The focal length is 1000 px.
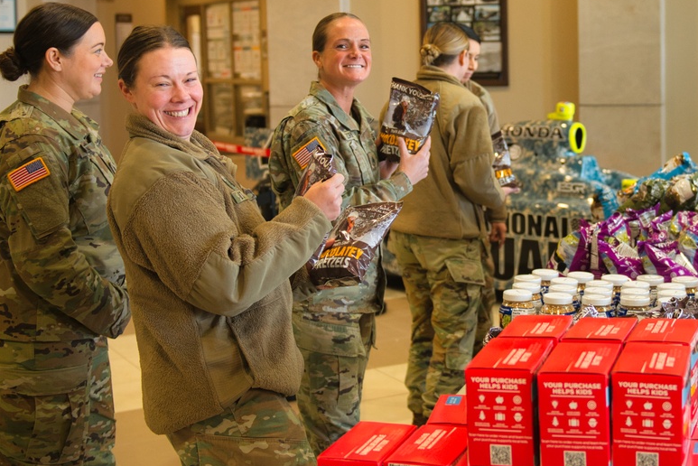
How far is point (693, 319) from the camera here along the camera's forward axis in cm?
218

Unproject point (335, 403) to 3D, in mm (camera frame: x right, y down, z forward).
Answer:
(-45, 565, 3320)

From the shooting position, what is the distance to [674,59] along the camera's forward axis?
872 cm

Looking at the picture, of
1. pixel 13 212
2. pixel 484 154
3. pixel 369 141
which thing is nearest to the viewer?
pixel 13 212

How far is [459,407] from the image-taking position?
2.16 metres

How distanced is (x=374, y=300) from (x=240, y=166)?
10.9 metres

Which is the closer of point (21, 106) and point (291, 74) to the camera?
point (21, 106)

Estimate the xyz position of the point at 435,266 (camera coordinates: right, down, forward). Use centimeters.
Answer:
(37, 14, 427)

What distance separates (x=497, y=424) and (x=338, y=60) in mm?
1869

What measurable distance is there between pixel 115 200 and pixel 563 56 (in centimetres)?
781

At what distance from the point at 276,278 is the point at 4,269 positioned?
114 cm

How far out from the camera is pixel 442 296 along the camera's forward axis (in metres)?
4.26

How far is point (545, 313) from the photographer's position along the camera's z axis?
236 cm

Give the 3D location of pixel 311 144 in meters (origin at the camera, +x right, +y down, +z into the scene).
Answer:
(-0.11, -0.26, 3.01)

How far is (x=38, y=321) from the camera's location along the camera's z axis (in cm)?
285

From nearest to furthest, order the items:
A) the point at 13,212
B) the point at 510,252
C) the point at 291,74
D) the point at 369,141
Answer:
1. the point at 13,212
2. the point at 369,141
3. the point at 510,252
4. the point at 291,74

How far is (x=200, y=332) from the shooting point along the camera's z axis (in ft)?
6.94

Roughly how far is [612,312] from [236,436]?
943 millimetres

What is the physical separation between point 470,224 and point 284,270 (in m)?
2.26

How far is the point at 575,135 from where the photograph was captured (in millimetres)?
6304

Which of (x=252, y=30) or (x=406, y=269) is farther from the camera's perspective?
(x=252, y=30)

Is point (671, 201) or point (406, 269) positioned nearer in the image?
point (671, 201)

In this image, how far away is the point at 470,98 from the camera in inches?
166
